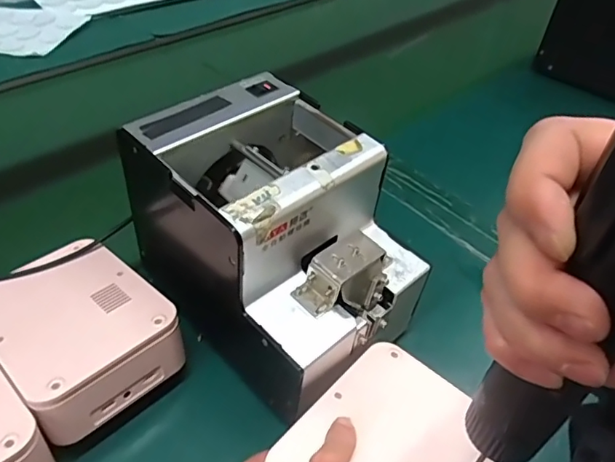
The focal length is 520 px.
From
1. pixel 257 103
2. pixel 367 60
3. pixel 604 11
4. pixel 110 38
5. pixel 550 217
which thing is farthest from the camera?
pixel 367 60

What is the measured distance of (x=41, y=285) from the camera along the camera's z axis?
361mm

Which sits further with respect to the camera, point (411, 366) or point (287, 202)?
point (411, 366)

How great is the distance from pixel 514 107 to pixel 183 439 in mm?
682

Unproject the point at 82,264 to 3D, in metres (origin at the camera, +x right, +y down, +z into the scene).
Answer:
(-0.163, 0.024, 0.378)

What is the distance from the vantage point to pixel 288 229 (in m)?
0.305

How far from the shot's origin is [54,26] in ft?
2.549

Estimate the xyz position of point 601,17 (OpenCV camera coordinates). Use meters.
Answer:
(0.366, -0.265, 0.651)

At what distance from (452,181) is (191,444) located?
0.691m

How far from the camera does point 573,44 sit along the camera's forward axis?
0.695 m

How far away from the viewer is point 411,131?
0.891 m

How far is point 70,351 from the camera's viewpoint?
31.3 centimetres

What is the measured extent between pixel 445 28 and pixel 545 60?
24.0cm

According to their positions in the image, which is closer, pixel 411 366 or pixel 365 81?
pixel 411 366

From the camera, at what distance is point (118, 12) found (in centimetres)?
83.8

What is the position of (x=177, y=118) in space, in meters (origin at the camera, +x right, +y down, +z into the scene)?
(-0.084, -0.073, 0.340)

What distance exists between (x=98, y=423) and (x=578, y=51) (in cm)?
71.3

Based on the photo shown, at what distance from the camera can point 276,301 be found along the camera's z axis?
0.325 m

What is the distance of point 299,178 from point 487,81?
59.1cm

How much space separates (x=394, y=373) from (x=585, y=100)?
1.936 feet

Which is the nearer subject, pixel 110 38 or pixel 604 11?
pixel 604 11

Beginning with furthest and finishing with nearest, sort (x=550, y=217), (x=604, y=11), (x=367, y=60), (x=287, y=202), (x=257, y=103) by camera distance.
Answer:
(x=367, y=60) > (x=604, y=11) > (x=257, y=103) > (x=287, y=202) > (x=550, y=217)

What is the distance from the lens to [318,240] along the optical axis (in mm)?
360
